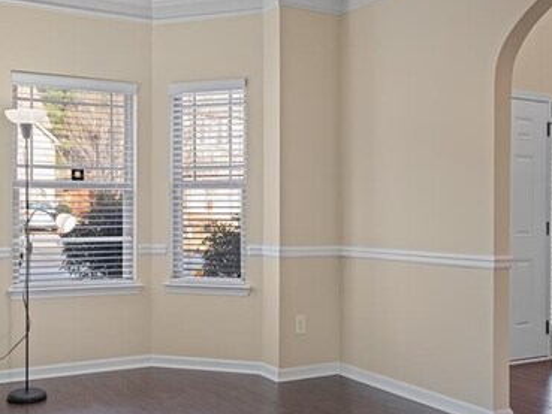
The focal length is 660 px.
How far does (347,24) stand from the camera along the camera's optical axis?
5095 millimetres

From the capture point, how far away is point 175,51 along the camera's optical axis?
17.0 feet

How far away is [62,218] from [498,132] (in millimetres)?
2851

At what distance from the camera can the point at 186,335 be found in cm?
511

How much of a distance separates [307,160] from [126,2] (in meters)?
1.85

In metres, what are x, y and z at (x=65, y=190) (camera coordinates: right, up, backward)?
(-1.58, 0.12, -4.86)

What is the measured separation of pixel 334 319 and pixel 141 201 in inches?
68.8

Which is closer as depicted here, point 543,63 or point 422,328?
point 422,328

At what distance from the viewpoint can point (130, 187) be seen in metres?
5.11

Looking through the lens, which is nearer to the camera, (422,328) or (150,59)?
(422,328)

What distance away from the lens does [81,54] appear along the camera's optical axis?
492cm

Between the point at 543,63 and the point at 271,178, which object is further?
the point at 543,63

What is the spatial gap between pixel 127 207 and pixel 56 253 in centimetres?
66

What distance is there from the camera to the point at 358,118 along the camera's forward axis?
4.98m

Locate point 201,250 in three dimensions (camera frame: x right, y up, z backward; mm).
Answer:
(-589, -341, -5169)

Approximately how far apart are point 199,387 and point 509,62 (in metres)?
2.84

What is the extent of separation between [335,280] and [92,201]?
77.0 inches

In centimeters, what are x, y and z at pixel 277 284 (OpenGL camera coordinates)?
(1, -57, -484)

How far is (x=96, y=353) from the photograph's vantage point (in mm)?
4937

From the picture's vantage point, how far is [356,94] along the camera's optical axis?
499 cm

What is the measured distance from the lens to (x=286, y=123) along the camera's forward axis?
4.88 meters
